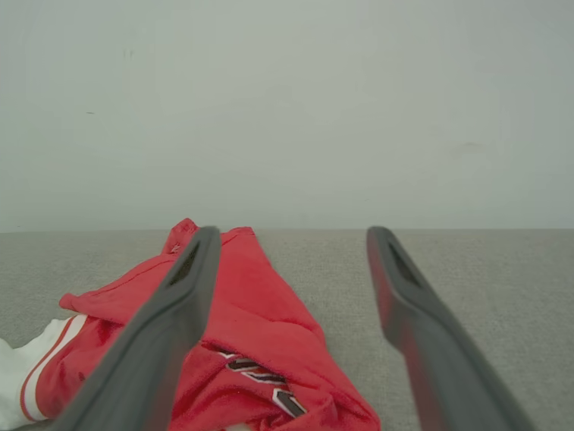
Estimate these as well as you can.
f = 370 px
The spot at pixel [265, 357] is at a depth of 21.9 cm.
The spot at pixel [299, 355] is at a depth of 22.6 cm.
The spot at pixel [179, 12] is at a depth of 57.7 cm.
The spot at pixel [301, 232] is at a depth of 49.5 cm.
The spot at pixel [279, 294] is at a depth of 32.6 cm.
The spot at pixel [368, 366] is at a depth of 26.7 cm.
